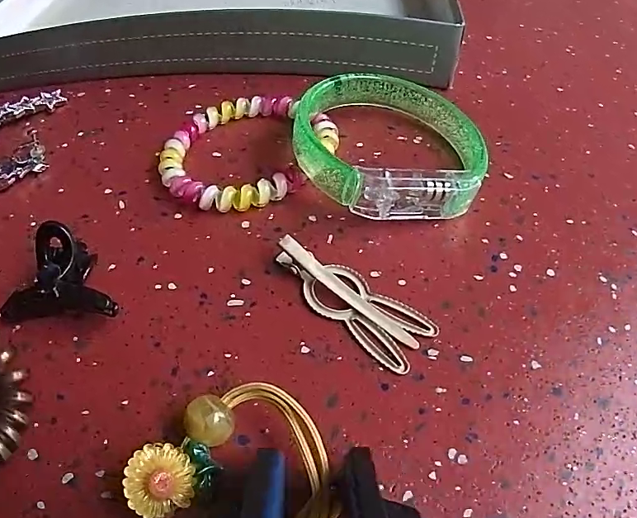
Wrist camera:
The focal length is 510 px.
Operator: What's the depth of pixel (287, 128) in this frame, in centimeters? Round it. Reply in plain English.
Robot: Pixel (287, 128) sits 21 cm from the camera.
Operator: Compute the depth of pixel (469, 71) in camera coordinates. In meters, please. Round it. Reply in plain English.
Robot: Looking through the camera, pixel (469, 71) is about 0.25 m away.
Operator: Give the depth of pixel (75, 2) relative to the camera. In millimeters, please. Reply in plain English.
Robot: Pixel (75, 2) is at a depth of 316 mm.
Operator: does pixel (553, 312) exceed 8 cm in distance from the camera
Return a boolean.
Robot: true
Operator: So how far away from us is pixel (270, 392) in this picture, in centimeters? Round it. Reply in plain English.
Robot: Pixel (270, 392) is at a depth of 12 cm.
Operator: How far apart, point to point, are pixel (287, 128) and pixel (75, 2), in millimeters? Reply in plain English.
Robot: The vector from pixel (287, 128) to pixel (75, 2) has a length of 243 mm.
